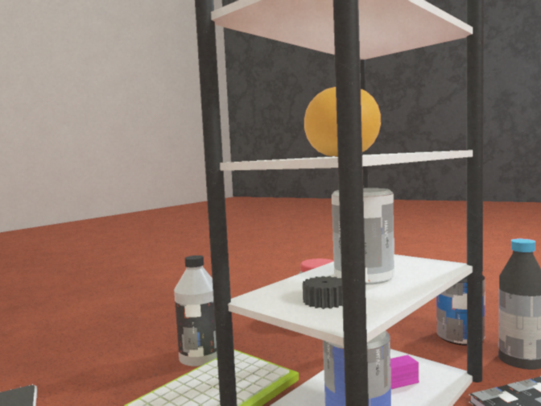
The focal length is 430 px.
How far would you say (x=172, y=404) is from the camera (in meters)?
0.533

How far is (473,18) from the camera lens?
1.768 feet

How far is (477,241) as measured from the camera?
1.858 feet

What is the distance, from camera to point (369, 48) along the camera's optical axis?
1.937 feet

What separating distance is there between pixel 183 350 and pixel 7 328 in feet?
1.447

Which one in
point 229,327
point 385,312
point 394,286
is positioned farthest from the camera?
point 394,286

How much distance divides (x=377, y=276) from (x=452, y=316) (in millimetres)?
271

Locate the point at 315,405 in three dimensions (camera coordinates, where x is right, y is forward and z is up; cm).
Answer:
(5.6, 53.4, -25.2)

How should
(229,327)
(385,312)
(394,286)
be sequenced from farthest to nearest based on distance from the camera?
(394,286)
(229,327)
(385,312)

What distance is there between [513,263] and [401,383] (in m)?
0.238

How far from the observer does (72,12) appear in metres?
2.525

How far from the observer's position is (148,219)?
2.466 metres

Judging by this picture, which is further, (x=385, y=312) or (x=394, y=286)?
(x=394, y=286)

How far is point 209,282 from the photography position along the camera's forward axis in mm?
677

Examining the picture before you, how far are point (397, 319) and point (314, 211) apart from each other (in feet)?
6.774

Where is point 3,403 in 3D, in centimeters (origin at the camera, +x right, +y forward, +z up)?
(-35.5, 56.8, -26.8)

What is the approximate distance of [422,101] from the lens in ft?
8.894

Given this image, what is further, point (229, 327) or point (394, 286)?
point (394, 286)

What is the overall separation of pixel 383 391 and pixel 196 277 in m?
0.327

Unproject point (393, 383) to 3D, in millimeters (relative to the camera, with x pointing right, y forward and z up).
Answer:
(160, 563, -235)

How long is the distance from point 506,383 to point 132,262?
44.34 inches

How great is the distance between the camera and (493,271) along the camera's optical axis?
111.2cm

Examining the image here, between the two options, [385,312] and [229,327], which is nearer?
[385,312]
